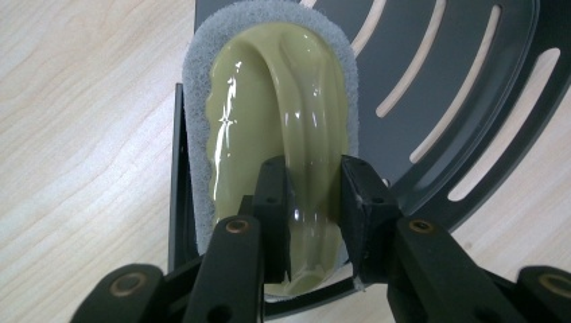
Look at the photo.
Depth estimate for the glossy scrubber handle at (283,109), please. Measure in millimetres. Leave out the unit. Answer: 96
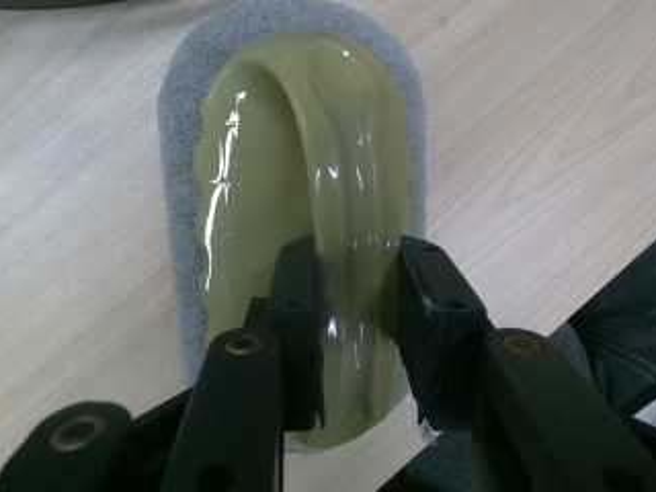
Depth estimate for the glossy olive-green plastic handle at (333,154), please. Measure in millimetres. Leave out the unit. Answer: 96
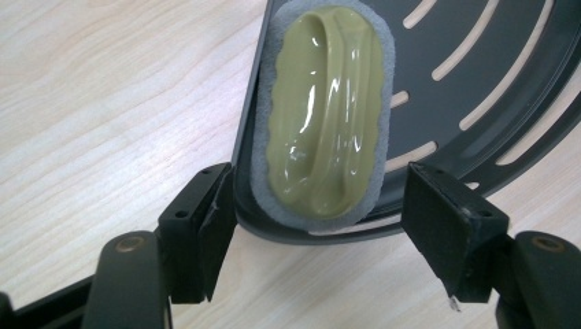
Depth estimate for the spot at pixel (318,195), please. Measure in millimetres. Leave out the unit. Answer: 155
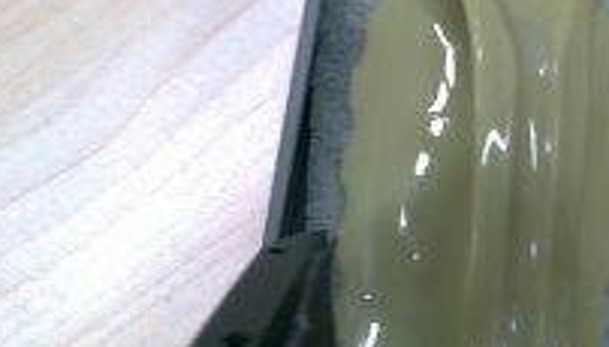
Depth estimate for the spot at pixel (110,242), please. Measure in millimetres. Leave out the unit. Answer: 174
